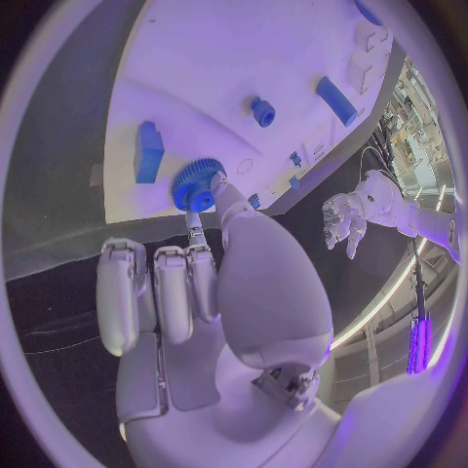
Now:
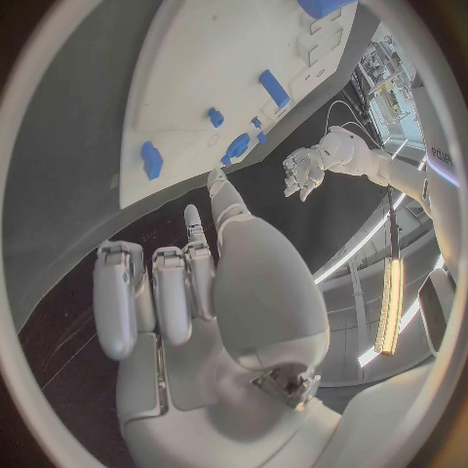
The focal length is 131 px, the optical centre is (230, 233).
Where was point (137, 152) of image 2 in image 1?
[131, 135]
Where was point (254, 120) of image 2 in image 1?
[294, 156]
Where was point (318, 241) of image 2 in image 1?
[336, 304]
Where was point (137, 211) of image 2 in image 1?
[134, 234]
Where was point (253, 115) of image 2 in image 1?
[293, 148]
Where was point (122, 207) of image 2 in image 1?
[108, 220]
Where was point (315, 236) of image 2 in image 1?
[333, 299]
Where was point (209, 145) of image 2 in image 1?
[238, 172]
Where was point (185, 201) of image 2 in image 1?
hidden
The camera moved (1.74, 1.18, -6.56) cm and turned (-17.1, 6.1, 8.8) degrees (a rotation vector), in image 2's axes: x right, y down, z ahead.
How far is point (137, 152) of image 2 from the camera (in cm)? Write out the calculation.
Same point in image 1: (131, 135)
Lens distortion: too large to triangulate
Estimated depth ≈ 10.2 cm
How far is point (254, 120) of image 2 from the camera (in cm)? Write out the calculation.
Same point in image 1: (294, 156)
Lens distortion: too large to triangulate
Estimated depth ≈ 21.9 cm
